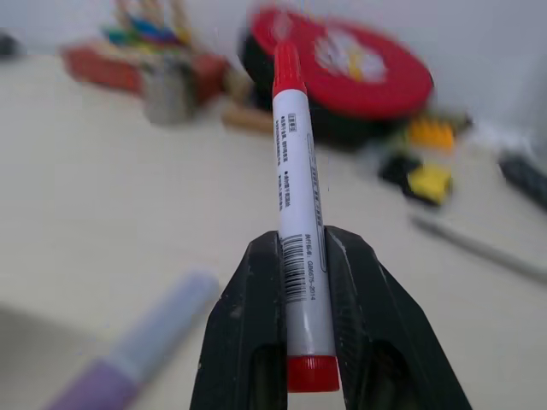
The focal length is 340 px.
Query: The spot at pixel x=433, y=142 — depth? Answer in a sentence.
Result: The z-distance from the camera to the spot at pixel x=433, y=142 is 0.486 m.
Query: I'd like the distance from the camera to the spot at pixel x=73, y=52. Use a full sentence.
Result: The distance from the camera to the spot at pixel x=73, y=52 comes out to 0.519 m.
Query: How much distance lies between the spot at pixel x=426, y=187 and the spot at pixel x=156, y=97, point to point? Answer in a sentence.
Result: The vector from the spot at pixel x=426, y=187 to the spot at pixel x=156, y=97 has a length of 0.343 m.
